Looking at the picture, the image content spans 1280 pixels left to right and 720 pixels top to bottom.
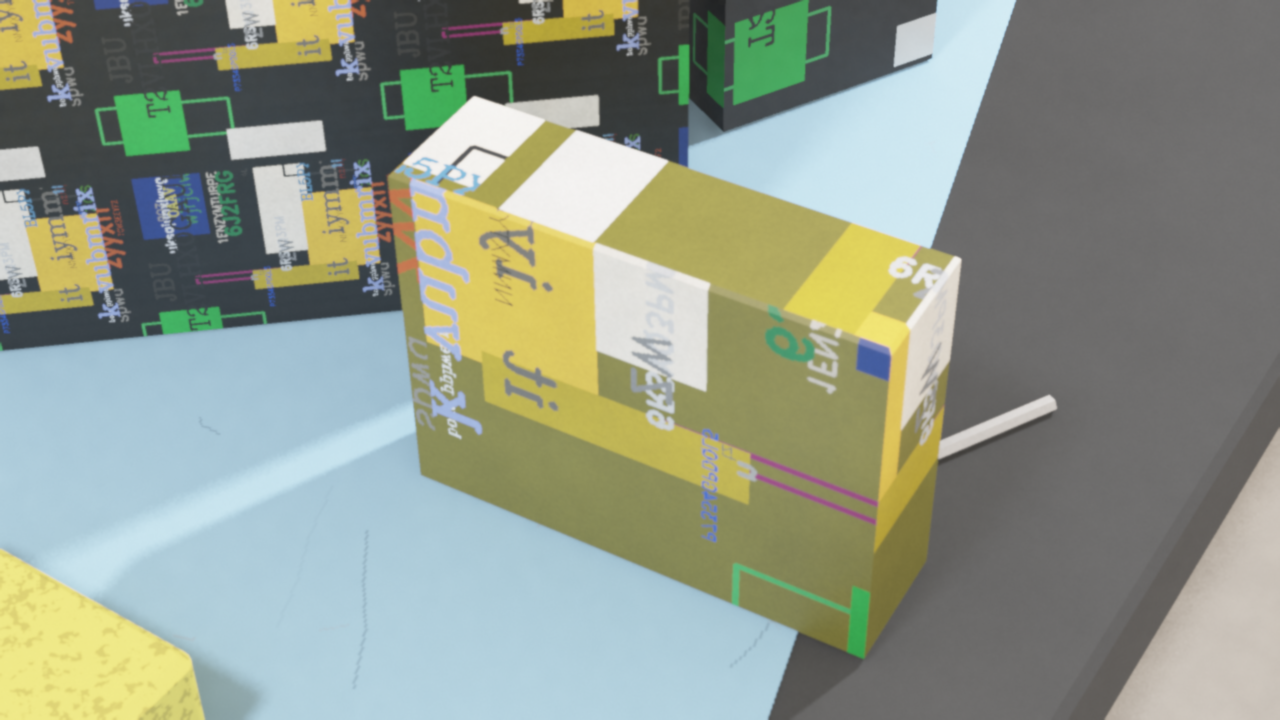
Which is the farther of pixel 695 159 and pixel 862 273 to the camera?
pixel 695 159

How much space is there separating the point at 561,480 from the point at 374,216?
0.07m

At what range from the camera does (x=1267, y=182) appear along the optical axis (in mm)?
473

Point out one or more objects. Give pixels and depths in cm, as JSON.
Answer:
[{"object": "box", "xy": [675, 367], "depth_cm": 35.2}]

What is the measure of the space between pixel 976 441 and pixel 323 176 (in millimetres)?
135

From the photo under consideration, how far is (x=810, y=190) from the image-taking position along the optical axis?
0.47 metres

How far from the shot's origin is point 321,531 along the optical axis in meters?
0.40

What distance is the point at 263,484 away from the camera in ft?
1.33

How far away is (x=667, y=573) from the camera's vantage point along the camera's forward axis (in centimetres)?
38.6

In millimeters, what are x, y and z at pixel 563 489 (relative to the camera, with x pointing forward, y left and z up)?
(387, 14, -23)

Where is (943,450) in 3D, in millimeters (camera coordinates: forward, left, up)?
(409, -57, -17)

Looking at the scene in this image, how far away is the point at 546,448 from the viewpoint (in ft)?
1.25

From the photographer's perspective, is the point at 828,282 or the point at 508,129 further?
the point at 508,129

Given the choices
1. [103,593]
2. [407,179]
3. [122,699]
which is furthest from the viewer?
[103,593]

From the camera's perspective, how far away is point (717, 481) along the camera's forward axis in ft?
1.19

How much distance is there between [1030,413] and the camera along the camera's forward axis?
1.365ft

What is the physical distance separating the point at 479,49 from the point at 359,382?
0.07 metres

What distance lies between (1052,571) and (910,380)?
6.8cm
